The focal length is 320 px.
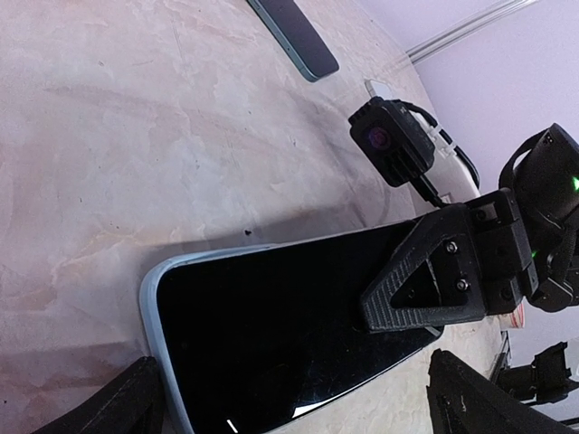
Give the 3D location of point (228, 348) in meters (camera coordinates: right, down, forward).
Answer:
(-0.021, 0.045, 0.103)

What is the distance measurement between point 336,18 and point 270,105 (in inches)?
11.11

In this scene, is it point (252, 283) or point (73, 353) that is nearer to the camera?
point (73, 353)

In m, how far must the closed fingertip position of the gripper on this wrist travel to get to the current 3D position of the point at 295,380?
0.018

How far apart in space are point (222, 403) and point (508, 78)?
2.772ft

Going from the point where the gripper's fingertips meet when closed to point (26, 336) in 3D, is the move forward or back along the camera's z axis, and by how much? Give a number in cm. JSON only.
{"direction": "back", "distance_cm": 2.4}

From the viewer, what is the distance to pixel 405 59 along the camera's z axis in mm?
641

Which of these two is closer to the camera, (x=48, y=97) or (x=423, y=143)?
(x=48, y=97)

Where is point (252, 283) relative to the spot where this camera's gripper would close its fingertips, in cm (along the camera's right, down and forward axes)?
(-1.5, -2.7, 2.1)

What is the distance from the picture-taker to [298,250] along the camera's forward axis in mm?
130

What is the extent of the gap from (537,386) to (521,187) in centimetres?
38.9

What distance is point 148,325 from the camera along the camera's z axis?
3.83 inches

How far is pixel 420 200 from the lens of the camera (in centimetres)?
20.0

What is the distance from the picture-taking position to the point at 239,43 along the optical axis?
19.7 cm

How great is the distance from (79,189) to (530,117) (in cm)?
81.2

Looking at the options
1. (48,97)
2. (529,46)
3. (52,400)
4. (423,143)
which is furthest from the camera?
(529,46)

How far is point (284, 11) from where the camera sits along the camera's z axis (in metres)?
0.248

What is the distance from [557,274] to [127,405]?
0.265 meters

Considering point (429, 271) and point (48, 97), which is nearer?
point (48, 97)

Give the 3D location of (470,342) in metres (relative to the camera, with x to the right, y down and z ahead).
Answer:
(0.238, 0.164, 0.354)

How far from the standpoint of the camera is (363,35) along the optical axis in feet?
1.478

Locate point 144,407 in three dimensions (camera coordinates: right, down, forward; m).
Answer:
(-0.046, 0.059, 0.081)

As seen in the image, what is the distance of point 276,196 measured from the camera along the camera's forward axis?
174 millimetres

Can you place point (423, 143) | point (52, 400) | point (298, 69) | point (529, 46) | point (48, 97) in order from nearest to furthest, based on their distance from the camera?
point (52, 400), point (48, 97), point (423, 143), point (298, 69), point (529, 46)

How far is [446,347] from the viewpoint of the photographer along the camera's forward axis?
286 mm

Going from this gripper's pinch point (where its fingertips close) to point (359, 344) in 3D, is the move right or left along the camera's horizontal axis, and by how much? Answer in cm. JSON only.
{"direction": "right", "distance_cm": 2.8}

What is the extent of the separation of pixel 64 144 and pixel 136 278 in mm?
58
